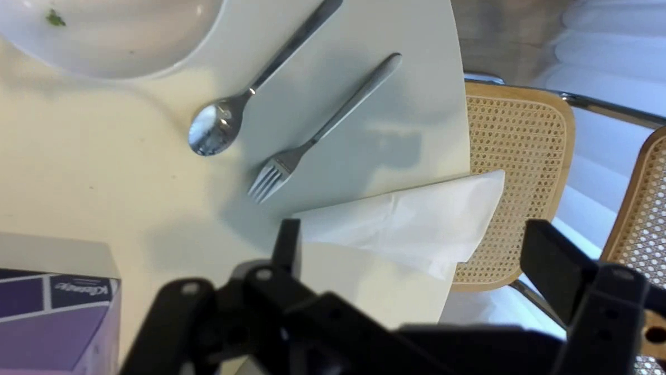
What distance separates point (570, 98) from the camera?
0.781 metres

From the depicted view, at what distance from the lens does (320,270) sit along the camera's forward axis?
459 mm

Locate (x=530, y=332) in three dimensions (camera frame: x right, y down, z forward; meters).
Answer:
(0.046, 0.033, 0.095)

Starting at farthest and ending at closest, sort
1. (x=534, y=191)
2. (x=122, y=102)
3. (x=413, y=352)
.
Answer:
(x=534, y=191)
(x=122, y=102)
(x=413, y=352)

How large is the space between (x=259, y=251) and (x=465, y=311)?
1.349 meters

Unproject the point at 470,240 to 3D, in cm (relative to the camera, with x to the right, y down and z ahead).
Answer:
(15.2, 5.9, 45.1)

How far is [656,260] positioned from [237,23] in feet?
2.458

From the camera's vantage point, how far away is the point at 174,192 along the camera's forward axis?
1.302ft

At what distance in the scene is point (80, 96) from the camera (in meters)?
0.352

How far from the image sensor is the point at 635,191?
2.244 ft

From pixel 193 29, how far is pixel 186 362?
0.984 feet

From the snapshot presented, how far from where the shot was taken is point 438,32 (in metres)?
0.377

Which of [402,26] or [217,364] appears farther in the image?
[402,26]

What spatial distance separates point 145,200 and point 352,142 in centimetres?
20.7

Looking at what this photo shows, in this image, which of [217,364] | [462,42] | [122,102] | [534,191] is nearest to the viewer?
[217,364]

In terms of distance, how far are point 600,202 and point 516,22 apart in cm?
53.4

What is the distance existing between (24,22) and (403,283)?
16.88 inches

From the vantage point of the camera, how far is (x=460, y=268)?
880 mm

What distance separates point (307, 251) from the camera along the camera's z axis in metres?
0.447

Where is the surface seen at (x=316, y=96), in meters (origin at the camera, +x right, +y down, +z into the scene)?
(-0.015, -0.085, 0.382)

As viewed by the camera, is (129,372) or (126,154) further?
(126,154)

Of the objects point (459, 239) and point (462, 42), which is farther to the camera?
point (462, 42)

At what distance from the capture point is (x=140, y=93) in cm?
35.7
